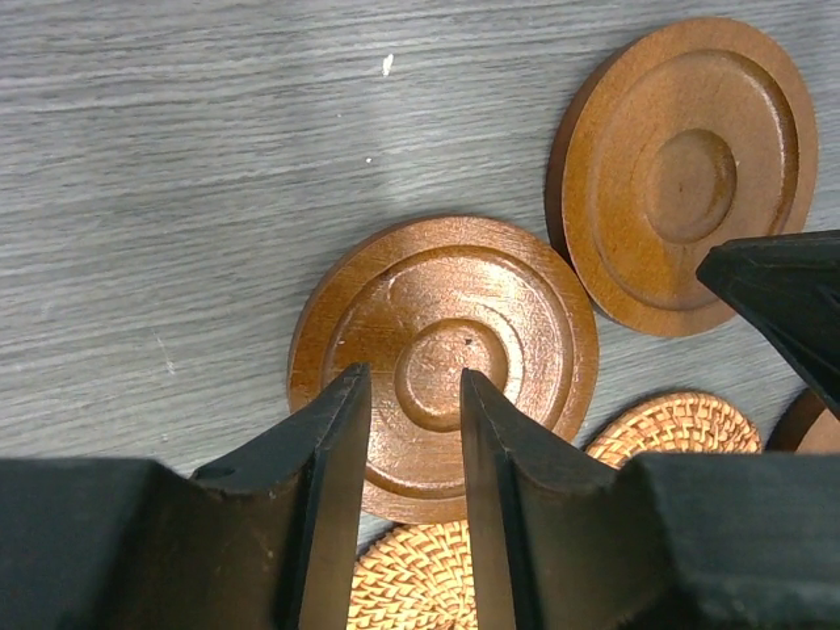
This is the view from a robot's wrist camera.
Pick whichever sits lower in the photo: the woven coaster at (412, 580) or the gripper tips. the woven coaster at (412, 580)
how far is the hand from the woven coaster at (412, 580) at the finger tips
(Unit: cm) 9.4
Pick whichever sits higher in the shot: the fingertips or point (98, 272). point (98, 272)
